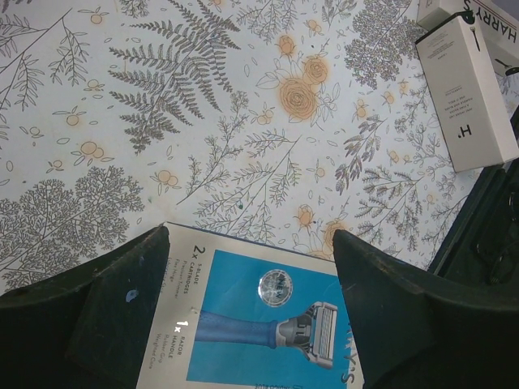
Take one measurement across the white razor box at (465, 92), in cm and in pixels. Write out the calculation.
True size ≈ 16.8 cm
Edge pixels: (444, 22), (488, 165)
Size in pixels = √((488 - 444)² + (165 - 22)²) = 150 px
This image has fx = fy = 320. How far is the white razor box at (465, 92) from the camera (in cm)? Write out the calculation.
Distance = focal length × true size / size in pixels = 320 × 16.8 / 150 = 35.8 cm
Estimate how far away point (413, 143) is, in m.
0.367
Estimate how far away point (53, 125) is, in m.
0.236
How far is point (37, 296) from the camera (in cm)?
6.9
